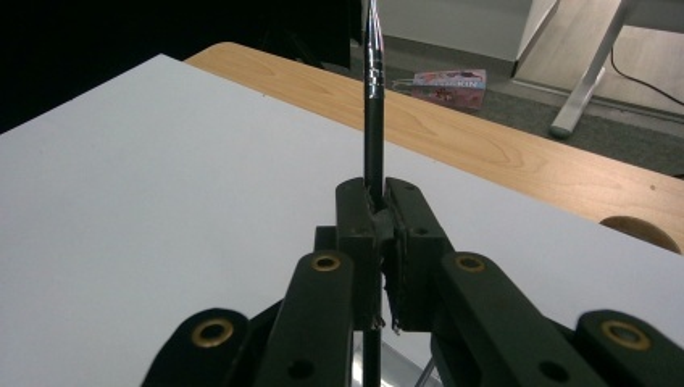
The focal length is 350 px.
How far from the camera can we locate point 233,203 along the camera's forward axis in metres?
0.276

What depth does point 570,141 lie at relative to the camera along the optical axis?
1.246 m

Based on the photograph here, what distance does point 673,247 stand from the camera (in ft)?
0.795

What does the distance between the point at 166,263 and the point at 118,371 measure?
0.070m

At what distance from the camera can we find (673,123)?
1278mm

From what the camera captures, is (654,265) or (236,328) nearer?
(236,328)

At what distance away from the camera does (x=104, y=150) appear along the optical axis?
33.2 cm

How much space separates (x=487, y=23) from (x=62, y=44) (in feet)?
4.794

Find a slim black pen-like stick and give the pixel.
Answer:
(371, 121)

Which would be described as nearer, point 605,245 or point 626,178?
point 605,245

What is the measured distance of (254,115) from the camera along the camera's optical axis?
35.3 cm

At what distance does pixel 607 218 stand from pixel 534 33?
1.684 meters

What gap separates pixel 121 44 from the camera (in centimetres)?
89.6

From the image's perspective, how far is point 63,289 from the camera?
0.235 metres

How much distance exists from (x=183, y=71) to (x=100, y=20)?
629 mm

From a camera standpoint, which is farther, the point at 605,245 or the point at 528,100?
the point at 528,100

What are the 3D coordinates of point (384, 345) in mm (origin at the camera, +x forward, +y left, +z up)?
(193, -24, -84)

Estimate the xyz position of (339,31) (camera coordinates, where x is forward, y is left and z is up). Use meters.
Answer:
(1.458, 0.008, 0.674)
